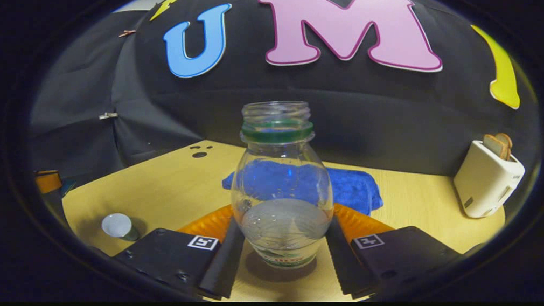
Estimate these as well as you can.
1. Which has the larger distance to the camera, pixel (300, 141) or pixel (294, 84)? Return JSON.
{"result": "pixel (294, 84)"}
2. What depth does the camera see pixel (164, 190) at? (in centimeters) Return JSON.
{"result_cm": 33.5}
3. Next: depth of pixel (184, 58) minus depth of pixel (308, 184). (in centimeters) Return JSON.
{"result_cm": 29.7}
